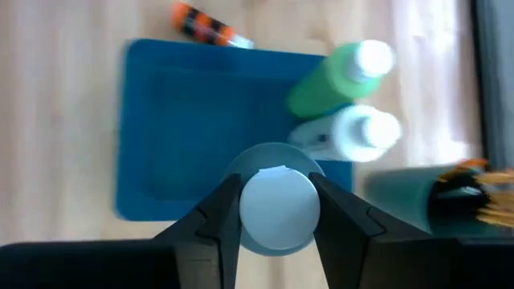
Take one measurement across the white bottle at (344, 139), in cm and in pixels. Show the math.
Actual size ≈ 4.7 cm
Edges: (343, 160), (346, 107)
Size in the image = √((346 − 343)² + (160 − 107)²) = 53 px
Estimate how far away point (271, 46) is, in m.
0.358
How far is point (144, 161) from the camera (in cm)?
32.4
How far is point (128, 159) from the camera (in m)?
0.276
